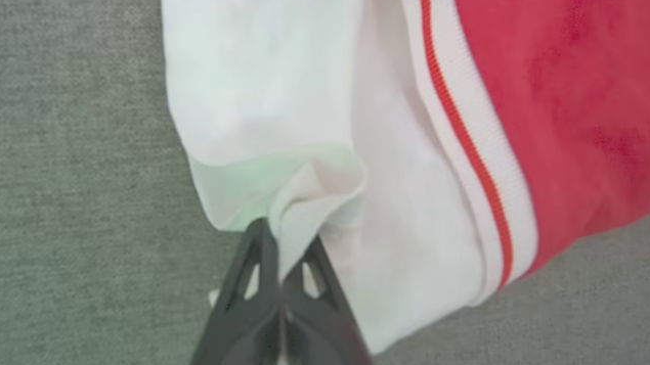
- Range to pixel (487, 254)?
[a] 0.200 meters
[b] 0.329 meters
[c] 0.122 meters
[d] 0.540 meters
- [c] 0.122 meters
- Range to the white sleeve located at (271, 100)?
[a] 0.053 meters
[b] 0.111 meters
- [b] 0.111 meters
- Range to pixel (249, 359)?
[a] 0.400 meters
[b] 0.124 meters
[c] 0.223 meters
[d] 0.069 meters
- [d] 0.069 meters
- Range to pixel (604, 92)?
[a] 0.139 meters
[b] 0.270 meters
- [a] 0.139 meters
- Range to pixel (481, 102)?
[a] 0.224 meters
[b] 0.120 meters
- [b] 0.120 meters
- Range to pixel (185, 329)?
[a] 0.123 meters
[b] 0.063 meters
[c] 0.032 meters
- [a] 0.123 meters
